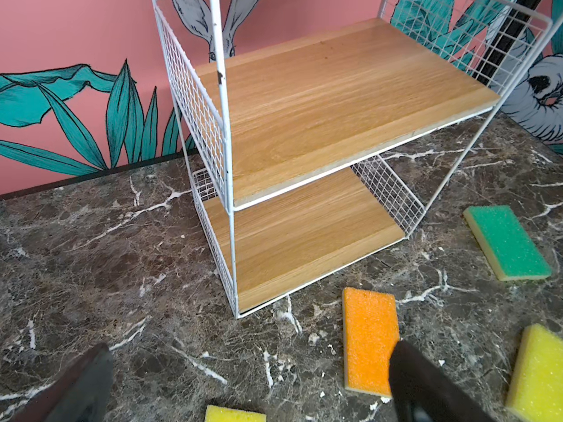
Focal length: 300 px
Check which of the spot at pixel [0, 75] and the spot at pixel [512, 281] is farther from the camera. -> The spot at pixel [512, 281].
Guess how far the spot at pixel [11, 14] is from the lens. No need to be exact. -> The depth is 35 cm.
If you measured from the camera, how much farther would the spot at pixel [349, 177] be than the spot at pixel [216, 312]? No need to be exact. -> The gap is 14 cm.
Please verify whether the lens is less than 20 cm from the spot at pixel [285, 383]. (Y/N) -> N
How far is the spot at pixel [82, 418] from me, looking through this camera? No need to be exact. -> Its depth is about 8 cm.
